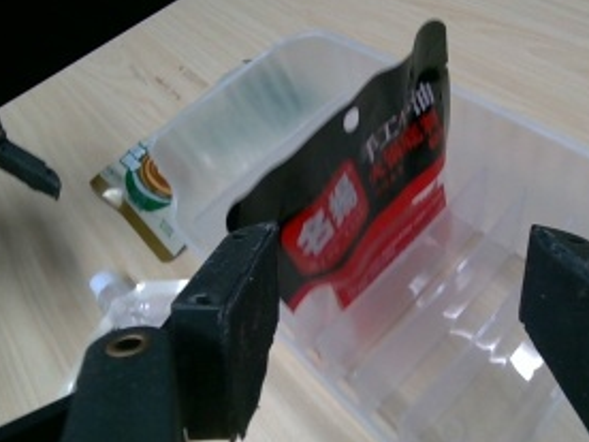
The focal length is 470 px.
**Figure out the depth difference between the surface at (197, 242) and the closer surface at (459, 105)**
5.2 centimetres.

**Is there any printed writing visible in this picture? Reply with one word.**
Yes

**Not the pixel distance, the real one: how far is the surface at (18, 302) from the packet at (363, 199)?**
28.8 centimetres.

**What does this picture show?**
A gripper's black fingers are around a see-through plastic bin holding a black and red packet, with another packet and a white-capped clear item beside it on a pale wood-grain surface.

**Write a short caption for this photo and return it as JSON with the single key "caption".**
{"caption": "A black and red packet standing in a clear plastic bin on a wooden table"}

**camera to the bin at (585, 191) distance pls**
19.2 centimetres.

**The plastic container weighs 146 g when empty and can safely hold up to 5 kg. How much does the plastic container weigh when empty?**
146 g

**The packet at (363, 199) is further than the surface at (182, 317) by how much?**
11.6 centimetres.

